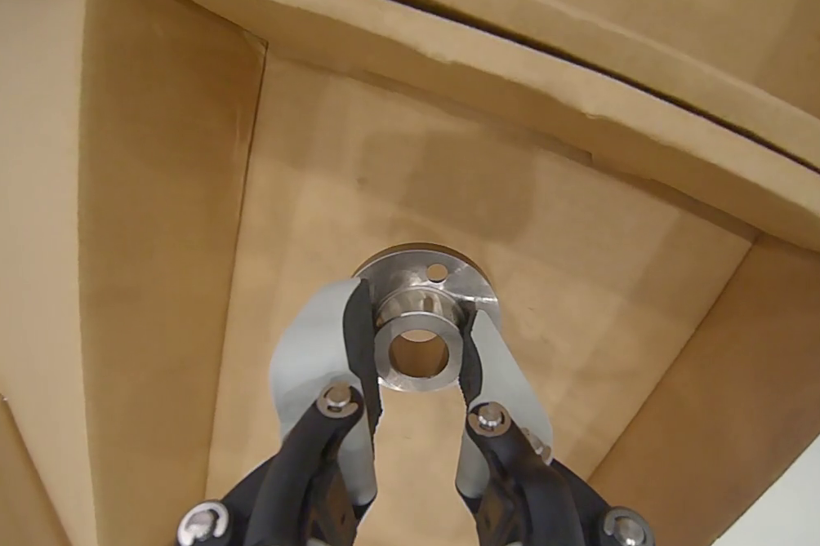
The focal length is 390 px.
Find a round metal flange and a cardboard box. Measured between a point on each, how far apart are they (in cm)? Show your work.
Round metal flange: at (417, 306), depth: about 13.0 cm
Cardboard box: at (160, 144), depth: about 12.9 cm
Offset in the image plane: about 10.4 cm
Depth offset = 13.0 - 12.9 = 0.1 cm
Distance = sqrt(offset in the image plane^2 + depth offset^2) = sqrt(10.4^2 + 0.1^2) = 10.4 cm
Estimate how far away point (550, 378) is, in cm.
17.8
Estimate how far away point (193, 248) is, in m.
0.160
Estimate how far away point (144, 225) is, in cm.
13.8
